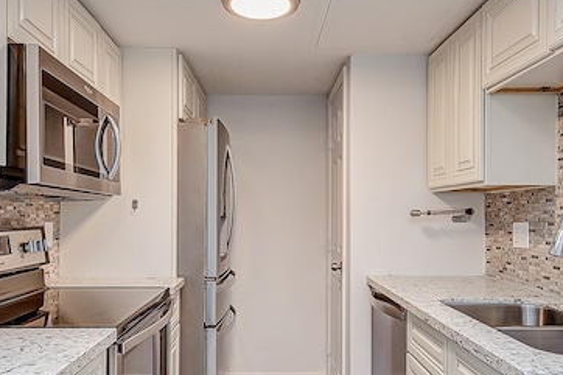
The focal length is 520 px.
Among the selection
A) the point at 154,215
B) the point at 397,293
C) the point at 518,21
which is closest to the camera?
the point at 518,21

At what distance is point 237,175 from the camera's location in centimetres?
391

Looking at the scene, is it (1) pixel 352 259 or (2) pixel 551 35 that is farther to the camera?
(1) pixel 352 259

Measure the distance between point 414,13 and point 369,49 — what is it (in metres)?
0.50

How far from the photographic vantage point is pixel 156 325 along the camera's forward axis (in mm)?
2061

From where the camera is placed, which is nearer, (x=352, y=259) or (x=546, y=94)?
(x=546, y=94)

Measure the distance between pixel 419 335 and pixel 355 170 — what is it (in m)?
1.08

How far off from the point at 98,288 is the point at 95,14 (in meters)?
1.23

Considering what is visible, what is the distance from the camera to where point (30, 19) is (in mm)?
1739

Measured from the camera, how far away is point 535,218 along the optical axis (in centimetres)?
242

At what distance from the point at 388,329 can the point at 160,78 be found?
1.74 metres

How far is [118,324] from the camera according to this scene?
162cm

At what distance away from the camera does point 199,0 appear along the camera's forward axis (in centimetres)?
220

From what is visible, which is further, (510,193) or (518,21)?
(510,193)

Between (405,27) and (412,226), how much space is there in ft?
3.46

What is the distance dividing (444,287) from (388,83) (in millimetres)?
1156

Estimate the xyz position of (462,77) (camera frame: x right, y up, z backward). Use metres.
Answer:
(0.85, 0.51, -2.46)

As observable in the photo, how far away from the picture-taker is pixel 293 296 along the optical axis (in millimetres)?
3912

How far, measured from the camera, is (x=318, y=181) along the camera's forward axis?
3.94 metres

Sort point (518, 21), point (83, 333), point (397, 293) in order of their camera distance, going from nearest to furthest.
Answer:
point (83, 333), point (518, 21), point (397, 293)

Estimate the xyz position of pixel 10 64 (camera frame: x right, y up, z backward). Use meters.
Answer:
(-0.82, 0.37, -1.60)

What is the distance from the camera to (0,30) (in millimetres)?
1553

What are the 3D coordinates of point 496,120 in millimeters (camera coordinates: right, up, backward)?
(927, 287, -2264)
